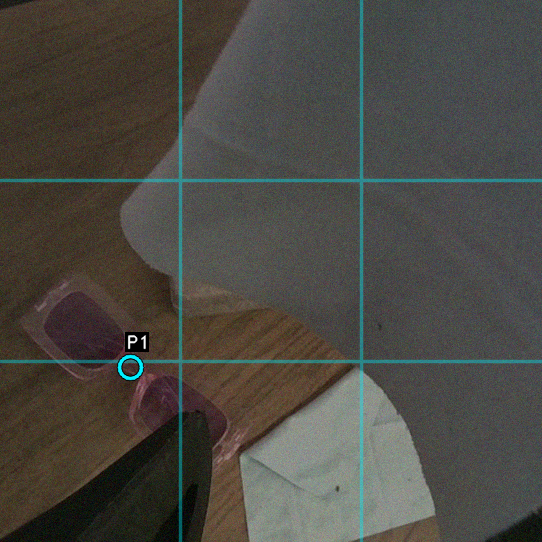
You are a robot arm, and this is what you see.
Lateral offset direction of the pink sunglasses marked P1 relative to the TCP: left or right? Left.
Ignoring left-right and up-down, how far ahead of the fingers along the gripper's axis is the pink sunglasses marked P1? 5.6 inches.
